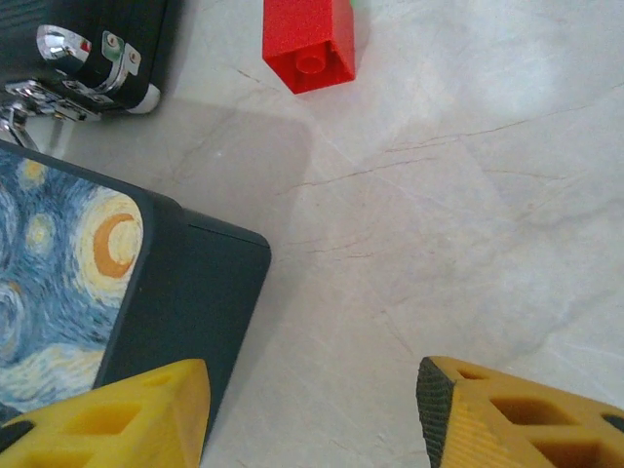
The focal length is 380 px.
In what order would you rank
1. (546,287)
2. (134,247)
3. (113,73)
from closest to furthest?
1. (134,247)
2. (546,287)
3. (113,73)

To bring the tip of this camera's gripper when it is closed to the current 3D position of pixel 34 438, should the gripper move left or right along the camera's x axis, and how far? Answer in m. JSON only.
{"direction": "left", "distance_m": 0.044}

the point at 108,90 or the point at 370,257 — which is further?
the point at 108,90

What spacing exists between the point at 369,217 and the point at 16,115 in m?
0.23

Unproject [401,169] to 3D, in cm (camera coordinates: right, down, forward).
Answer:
(3.9, -2.8, 16.1)

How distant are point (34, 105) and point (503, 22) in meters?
0.25

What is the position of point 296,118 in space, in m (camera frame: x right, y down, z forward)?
(-0.005, -0.057, 0.186)

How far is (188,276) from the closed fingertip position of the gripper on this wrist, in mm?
59

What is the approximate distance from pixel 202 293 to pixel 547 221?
127mm

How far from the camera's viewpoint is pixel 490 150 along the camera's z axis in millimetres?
147

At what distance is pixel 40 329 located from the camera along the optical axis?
0.12 metres

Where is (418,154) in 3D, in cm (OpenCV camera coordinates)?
(4.6, -3.4, 15.9)

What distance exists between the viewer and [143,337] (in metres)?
0.12

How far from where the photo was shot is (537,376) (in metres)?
0.13

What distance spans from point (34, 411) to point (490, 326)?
0.13 m

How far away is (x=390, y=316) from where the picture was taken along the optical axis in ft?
0.50

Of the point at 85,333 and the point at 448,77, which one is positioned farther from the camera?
the point at 448,77

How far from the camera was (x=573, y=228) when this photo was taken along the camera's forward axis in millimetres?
132

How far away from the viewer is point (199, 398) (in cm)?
8.7

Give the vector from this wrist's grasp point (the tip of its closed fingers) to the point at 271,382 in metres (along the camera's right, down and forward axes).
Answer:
(-0.017, 0.030, 0.075)

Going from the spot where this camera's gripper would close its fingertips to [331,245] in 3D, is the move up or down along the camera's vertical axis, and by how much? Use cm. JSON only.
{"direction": "up", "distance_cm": 3.1}

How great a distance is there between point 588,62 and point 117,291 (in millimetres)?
179

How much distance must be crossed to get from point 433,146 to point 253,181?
0.280 ft

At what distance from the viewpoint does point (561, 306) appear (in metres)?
0.13

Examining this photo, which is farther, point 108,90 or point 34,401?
point 108,90

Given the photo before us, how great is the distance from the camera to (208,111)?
0.21 m

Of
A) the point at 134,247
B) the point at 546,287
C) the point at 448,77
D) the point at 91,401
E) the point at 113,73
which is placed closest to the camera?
the point at 91,401
